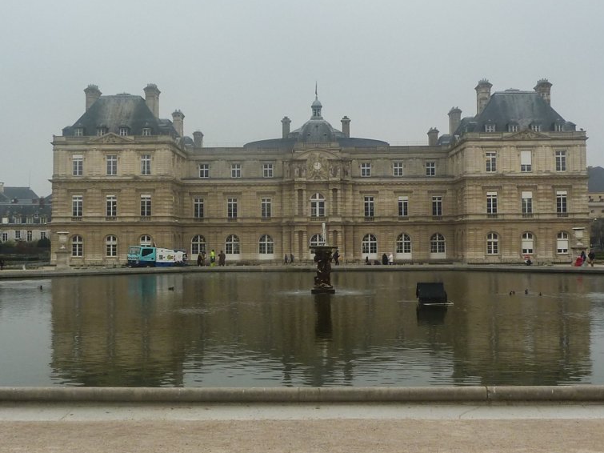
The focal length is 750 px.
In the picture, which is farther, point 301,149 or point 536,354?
point 301,149

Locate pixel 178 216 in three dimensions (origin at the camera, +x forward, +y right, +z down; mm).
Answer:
(68075, -11321, -924)

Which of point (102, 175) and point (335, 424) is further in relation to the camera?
point (102, 175)

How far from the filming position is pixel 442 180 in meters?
69.6

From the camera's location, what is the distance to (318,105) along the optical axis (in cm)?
7340

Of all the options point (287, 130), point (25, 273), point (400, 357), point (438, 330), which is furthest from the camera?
point (287, 130)

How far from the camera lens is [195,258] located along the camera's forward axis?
6951 centimetres

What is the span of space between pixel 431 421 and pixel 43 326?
41.0 feet

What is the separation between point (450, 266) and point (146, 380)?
47.8 meters

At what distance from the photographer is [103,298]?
1048 inches

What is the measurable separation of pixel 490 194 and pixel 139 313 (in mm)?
49318

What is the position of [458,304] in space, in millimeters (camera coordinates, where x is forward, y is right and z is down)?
(23298, 4816, 2394)

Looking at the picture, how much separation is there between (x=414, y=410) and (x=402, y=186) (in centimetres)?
6163

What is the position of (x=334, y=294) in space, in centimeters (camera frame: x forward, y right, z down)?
(2775, 117, 251)

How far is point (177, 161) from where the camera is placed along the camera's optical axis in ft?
224

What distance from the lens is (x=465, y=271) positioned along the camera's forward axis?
167 feet

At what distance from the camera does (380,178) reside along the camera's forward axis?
69717 millimetres

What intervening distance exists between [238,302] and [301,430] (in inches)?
643

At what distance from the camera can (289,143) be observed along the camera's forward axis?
74894 mm

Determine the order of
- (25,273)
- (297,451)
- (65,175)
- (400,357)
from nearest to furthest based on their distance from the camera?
(297,451) → (400,357) → (25,273) → (65,175)

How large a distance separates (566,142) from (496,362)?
56422mm

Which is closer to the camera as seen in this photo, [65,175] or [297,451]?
[297,451]

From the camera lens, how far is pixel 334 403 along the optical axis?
9.03 m
